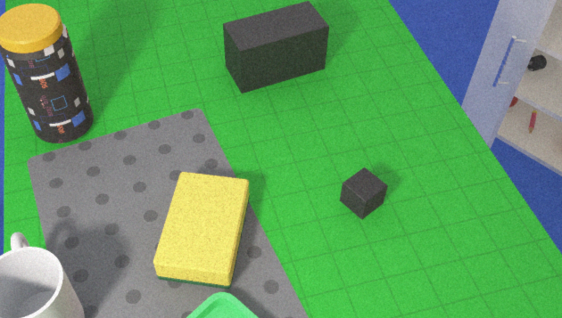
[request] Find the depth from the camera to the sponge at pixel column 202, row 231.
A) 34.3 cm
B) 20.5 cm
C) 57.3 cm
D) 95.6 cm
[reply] C) 57.3 cm
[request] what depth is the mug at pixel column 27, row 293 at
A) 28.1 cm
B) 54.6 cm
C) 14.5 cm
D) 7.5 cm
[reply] B) 54.6 cm
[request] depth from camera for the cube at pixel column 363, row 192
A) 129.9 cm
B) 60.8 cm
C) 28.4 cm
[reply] B) 60.8 cm
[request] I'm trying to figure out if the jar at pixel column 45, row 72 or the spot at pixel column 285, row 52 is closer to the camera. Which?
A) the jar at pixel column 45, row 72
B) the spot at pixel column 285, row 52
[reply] A) the jar at pixel column 45, row 72
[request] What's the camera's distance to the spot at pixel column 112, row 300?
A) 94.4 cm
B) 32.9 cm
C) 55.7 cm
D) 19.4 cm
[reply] C) 55.7 cm
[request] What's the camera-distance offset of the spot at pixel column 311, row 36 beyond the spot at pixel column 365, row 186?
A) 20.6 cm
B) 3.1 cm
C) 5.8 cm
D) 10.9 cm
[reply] D) 10.9 cm
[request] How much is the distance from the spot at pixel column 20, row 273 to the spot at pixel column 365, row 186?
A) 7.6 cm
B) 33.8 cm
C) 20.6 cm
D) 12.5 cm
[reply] B) 33.8 cm
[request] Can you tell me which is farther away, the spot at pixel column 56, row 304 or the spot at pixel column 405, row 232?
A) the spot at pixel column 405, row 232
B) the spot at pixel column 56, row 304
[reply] A) the spot at pixel column 405, row 232
